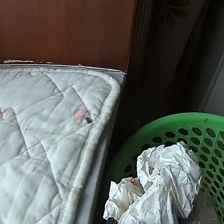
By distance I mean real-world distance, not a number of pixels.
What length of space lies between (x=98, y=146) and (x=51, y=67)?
16.3 cm

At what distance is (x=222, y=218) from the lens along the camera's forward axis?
15.80 inches

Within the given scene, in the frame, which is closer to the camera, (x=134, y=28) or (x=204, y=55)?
(x=134, y=28)

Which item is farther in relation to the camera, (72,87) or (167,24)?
(167,24)

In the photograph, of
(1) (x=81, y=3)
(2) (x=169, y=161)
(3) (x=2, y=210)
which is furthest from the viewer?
(1) (x=81, y=3)

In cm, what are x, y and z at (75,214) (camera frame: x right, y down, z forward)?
(-3.3, 8.4, 17.7)

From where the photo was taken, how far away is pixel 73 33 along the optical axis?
0.302 meters

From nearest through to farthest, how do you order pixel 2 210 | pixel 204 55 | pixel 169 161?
pixel 169 161
pixel 2 210
pixel 204 55

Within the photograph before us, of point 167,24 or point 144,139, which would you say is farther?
point 167,24

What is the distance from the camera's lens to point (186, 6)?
0.515 meters

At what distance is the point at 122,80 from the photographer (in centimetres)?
31.2

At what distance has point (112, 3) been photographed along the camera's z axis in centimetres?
26.4

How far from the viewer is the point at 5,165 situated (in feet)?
0.681

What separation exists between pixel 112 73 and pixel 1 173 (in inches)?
7.76

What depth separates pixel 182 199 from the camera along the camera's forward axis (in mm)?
106

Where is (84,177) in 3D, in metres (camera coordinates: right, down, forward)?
(-0.026, 0.059, 0.202)

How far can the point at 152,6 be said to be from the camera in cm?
30.5

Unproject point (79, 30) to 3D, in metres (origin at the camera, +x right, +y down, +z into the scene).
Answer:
(-0.045, -0.114, 0.297)

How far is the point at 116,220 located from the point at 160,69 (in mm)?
620

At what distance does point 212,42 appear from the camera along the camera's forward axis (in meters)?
0.551

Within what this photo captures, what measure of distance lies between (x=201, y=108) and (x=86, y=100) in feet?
1.490

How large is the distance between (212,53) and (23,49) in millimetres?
456

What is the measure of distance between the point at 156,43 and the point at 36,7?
0.408m
